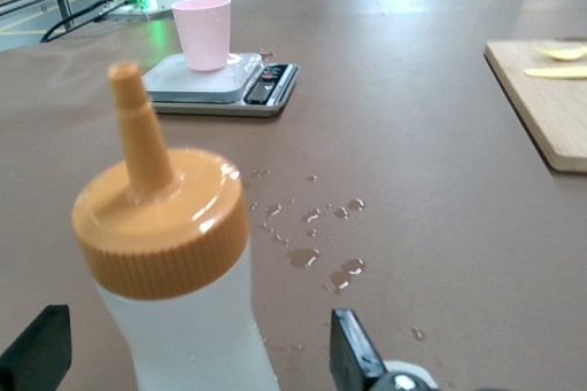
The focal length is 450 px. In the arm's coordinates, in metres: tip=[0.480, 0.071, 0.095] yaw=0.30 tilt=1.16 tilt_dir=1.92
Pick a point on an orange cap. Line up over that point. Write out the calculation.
Orange cap: pixel (160, 223)
Where the gripper would land: (204, 317)
Offset right in the image: about -0.003 m
Offset up in the image: about -0.016 m, after correcting for the viewing angle (in raw pixels, the point is above the landing spot)
Image right, in the arm's axes = (cos(yaw), sin(yaw)) = (cos(0.30), sin(0.30)) = (0.955, 0.296)
Image up, in the arm's axes = (-sin(yaw), cos(yaw)) = (-0.296, 0.955)
Move = offset right * image right + offset up * image up = -0.003 * (0.955, 0.296) + (-0.016) * (-0.296, 0.955) = (0.002, -0.016) m
Goal = tip + move = (0.480, 0.071) + (0.002, -0.016) = (0.482, 0.055) m
Distance to move = sqrt(0.002^2 + (-0.016)^2) = 0.016 m
Lined up to begin with (within 0.02 m)? 0.016 < 0.02, so yes
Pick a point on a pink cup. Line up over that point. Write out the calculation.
Pink cup: pixel (201, 16)
Where the gripper would land: (204, 317)
Offset right in the image: about -0.021 m
Offset up in the image: about 0.440 m
Image right, in the arm's axes = (cos(yaw), sin(yaw)) = (cos(0.30), sin(0.30)) = (0.955, 0.296)
Image up, in the arm's axes = (-sin(yaw), cos(yaw)) = (-0.296, 0.955)
Move = offset right * image right + offset up * image up = -0.021 * (0.955, 0.296) + 0.440 * (-0.296, 0.955) = (-0.150, 0.414) m
Goal = tip + move = (0.480, 0.071) + (-0.150, 0.414) = (0.330, 0.485) m
Distance to move = sqrt((-0.150)^2 + 0.414^2) = 0.440 m
Lined up to begin with (within 0.02 m)? 0.440 >= 0.02, so no
